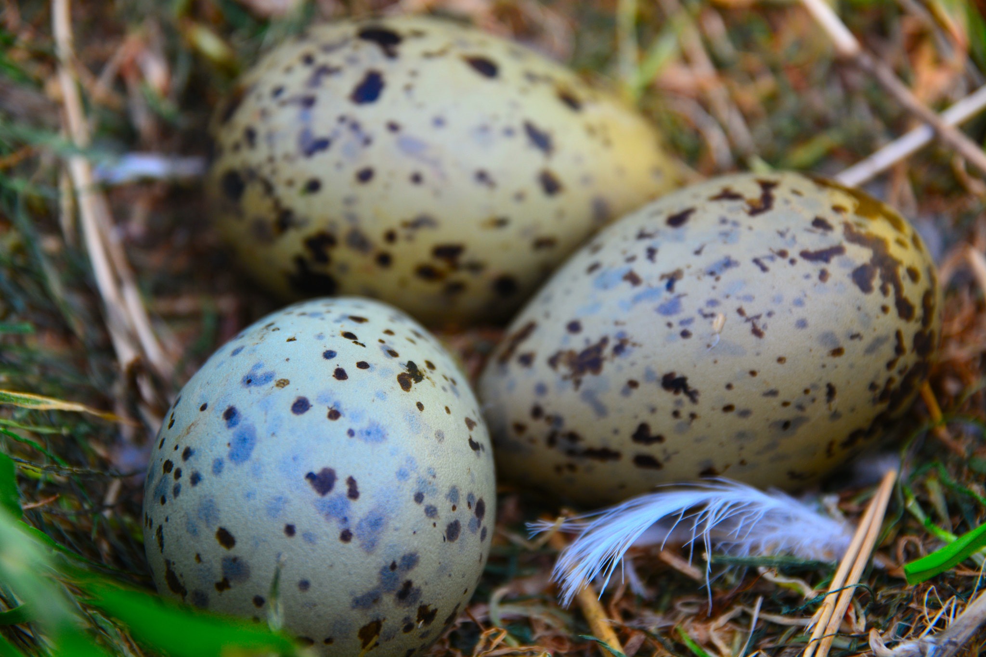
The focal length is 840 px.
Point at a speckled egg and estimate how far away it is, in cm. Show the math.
Location: (421, 166)
Edge pixels: (212, 166), (673, 174)
Size in pixels = √((673 - 212)² + (174 - 166)²) = 461 px
Actual size ≈ 6.8 cm
Distance = focal length × actual size / size in pixels = 840 × 6.8 / 461 = 12.4 cm
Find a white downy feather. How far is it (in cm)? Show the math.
Location: (702, 523)
Edge pixels: (533, 529), (844, 523)
Size in pixels = √((844 - 533)² + (529 - 523)²) = 311 px
Actual size ≈ 3.9 cm
Distance = focal length × actual size / size in pixels = 840 × 3.9 / 311 = 10.5 cm
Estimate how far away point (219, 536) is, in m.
0.090
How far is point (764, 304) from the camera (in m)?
0.103
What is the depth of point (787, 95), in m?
0.158
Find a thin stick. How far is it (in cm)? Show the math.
Location: (938, 420)
Edge pixels: (921, 384), (963, 457)
Size in pixels = √((963 - 921)² + (457 - 384)²) = 84 px
Actual size ≈ 1.2 cm
Distance = focal length × actual size / size in pixels = 840 × 1.2 / 84 = 12.0 cm
